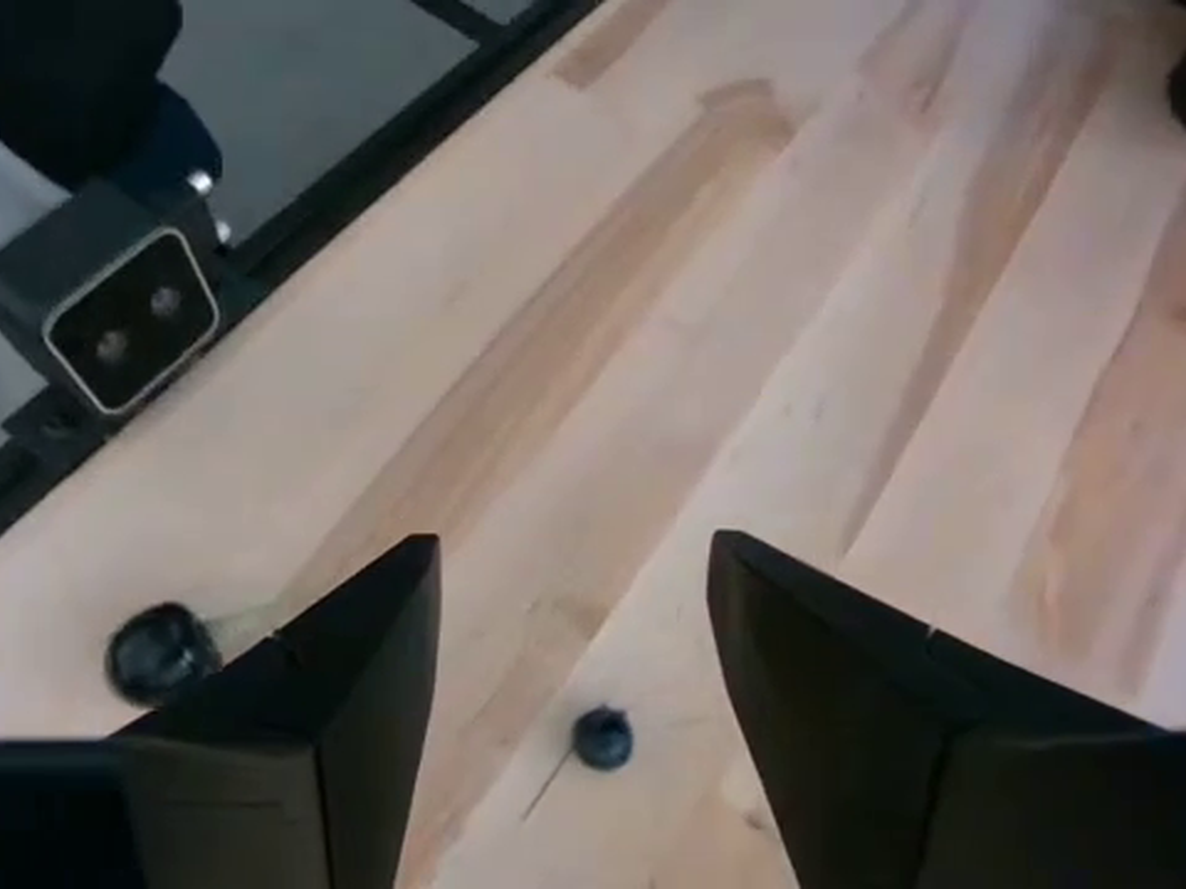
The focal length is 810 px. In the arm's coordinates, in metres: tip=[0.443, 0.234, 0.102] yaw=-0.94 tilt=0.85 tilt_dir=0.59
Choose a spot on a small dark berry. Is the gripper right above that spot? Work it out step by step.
Small dark berry: pixel (599, 737)
Spot straight below the gripper: (534, 713)
Gap right in the image ≈ 0.015 m
Gap up in the image ≈ -0.006 m
Image right, in the arm's axes = (cos(yaw), sin(yaw)) = (cos(-0.94), sin(-0.94)) = (0.590, -0.808)
Image up, in the arm's axes = (-sin(yaw), cos(yaw)) = (0.808, 0.590)
Move = gap right * image right + gap up * image up = 0.015 * (0.590, -0.808) + (-0.006) * (0.808, 0.590) = (0.004, -0.016) m
New position = tip + move = (0.443, 0.234) + (0.004, -0.016) = (0.447, 0.218) m
Length of the move = sqrt(0.004^2 + (-0.016)^2) = 0.016 m
Lined up (within 0.02 m)? 0.016 < 0.02, so yes
